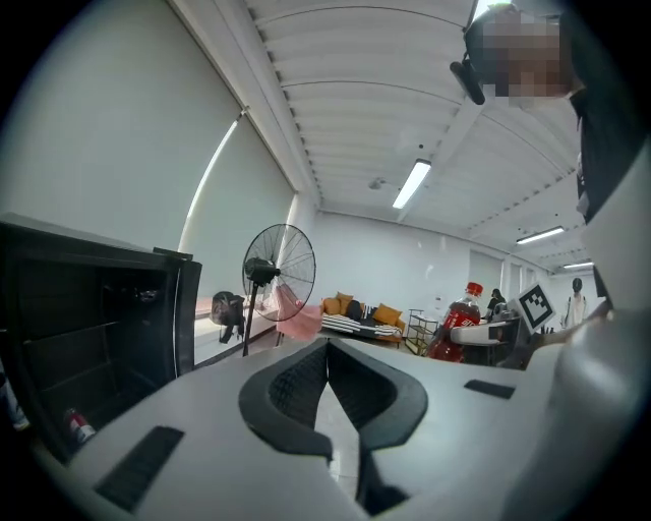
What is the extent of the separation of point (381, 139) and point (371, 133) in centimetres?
16.0

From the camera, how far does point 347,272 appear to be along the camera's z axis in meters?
3.438

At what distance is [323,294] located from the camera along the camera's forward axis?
3405 millimetres

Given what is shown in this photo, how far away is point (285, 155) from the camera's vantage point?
1.902 metres

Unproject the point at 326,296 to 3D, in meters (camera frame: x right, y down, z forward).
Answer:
(0.021, 0.797, 3.391)

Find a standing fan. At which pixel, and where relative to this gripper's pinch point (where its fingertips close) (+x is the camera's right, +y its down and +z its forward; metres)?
[278, 273], offset (-0.372, 0.040, 1.049)

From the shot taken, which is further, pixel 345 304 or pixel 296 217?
pixel 345 304

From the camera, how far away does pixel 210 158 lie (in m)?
1.007

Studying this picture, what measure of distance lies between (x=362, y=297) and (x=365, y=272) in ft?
1.885

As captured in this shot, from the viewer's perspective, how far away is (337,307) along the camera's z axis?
10.310 ft

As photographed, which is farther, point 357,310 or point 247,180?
point 357,310

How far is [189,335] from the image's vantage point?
0.312 meters

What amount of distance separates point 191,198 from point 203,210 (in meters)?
0.157

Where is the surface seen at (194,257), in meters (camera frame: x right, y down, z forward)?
(-1.144, -0.029, 1.112)

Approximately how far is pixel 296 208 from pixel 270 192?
2.677ft

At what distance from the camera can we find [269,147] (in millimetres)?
1691

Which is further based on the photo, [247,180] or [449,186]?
[449,186]

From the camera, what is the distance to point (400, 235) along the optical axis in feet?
11.314
